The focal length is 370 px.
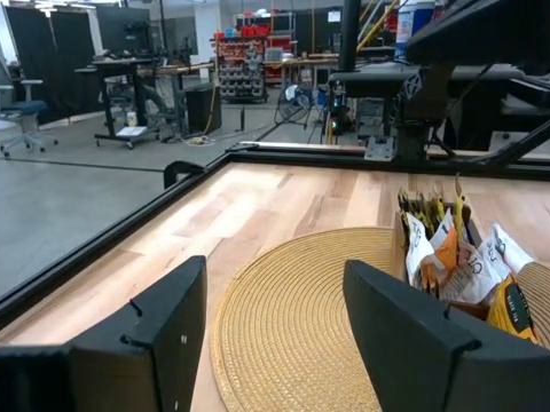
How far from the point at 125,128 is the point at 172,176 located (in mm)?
3702

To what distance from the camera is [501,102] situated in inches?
38.63

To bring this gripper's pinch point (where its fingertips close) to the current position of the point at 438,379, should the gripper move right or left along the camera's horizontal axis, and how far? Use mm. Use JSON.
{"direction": "right", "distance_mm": 27}

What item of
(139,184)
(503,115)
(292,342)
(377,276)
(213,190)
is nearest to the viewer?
(377,276)

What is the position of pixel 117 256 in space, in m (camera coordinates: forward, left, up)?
(0.445, 0.196, -0.063)

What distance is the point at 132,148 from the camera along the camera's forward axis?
3.586m

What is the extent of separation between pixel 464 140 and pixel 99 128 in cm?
431.0

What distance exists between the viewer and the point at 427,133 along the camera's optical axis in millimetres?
720

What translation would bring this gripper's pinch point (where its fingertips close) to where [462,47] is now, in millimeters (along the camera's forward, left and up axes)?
(116, -108, 113)

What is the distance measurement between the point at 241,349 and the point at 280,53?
15.367 ft

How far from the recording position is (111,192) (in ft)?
8.664

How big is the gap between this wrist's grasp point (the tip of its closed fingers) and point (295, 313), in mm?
248

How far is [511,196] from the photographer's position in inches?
23.38

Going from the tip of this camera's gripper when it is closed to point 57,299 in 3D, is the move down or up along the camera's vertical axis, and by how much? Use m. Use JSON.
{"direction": "down", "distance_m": 0.078}

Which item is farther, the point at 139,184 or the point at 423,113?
the point at 139,184

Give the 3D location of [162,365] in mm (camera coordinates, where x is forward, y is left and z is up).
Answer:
(64, 20, -28)

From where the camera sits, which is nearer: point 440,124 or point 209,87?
point 440,124

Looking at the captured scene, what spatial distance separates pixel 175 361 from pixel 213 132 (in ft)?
13.326

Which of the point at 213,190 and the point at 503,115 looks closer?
the point at 213,190

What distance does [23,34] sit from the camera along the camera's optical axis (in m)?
3.586

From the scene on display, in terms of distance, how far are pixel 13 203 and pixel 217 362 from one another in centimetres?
289.0

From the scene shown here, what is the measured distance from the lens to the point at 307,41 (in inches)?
180.56

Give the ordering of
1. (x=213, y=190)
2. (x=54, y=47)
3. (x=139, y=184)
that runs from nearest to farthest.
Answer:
(x=213, y=190)
(x=139, y=184)
(x=54, y=47)

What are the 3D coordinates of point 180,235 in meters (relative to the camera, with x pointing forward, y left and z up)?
(0.492, 0.128, -0.039)

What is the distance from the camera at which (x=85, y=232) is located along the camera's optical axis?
2.120 m

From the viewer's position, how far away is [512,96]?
3.488 ft

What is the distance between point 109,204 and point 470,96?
221.3cm
